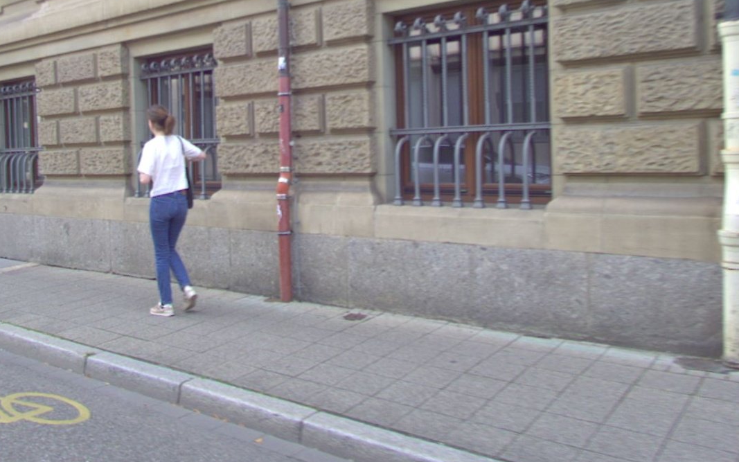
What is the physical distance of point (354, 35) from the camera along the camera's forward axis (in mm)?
5948

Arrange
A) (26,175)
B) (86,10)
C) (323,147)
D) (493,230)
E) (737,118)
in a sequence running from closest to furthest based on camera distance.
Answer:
(737,118) < (493,230) < (323,147) < (86,10) < (26,175)

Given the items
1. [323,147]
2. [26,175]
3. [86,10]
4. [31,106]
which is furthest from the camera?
[26,175]

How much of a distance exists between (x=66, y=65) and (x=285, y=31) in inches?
150

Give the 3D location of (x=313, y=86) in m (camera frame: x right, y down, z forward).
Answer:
(-0.52, -1.30, 6.28)

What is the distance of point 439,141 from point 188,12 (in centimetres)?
318

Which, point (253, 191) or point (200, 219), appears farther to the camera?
point (253, 191)

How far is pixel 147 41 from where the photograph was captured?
300 inches

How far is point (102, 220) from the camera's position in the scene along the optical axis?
26.4ft

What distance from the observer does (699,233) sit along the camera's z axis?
4.59m

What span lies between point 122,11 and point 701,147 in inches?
238

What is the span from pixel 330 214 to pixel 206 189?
1.14 meters

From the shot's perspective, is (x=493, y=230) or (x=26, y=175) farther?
(x=26, y=175)

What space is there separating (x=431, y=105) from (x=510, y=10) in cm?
98

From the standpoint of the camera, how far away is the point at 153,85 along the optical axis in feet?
25.8

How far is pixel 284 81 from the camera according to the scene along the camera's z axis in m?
6.39

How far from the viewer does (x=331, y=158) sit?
621 centimetres

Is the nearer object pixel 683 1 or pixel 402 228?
pixel 683 1

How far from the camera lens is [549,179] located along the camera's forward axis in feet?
18.1

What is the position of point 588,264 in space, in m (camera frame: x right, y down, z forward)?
(1.48, 0.21, 4.97)

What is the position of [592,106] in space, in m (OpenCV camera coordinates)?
(1.51, -0.84, 4.87)

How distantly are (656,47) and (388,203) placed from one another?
7.56ft

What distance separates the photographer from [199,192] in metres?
6.05
